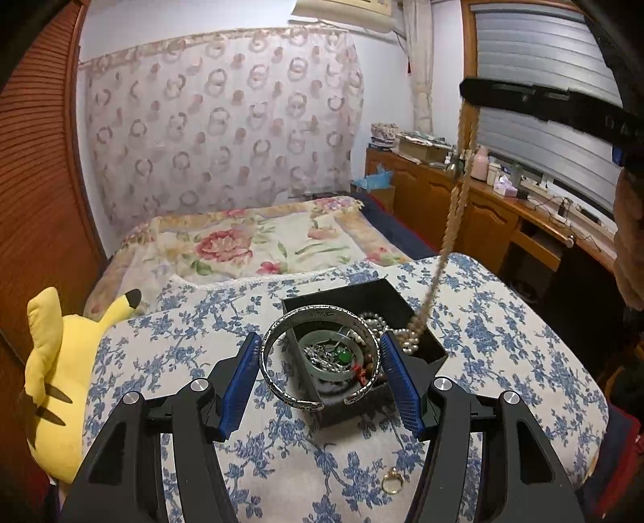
Give the depth of point (239,464) relative to the camera. [cm] -> 16.2 cm
Tell me the distance between the black jewelry box at (431,346) and the cluttered wooden desk at (483,201). [cm] -> 134.7 cm
What distance is there between the blue floral cushion at (503,342) and the floral bedspread at (250,241)? [cm] -> 98.8 cm
Straight-line distance, point (209,75) to point (396,139)? [cm] -> 158.7 cm
Give the depth of the black jewelry box at (431,346) relative to the camera. [cm] -> 22.3 cm
Is the blue floral cushion at (503,342) or is the cluttered wooden desk at (483,201) the farther one from the camera? -> The cluttered wooden desk
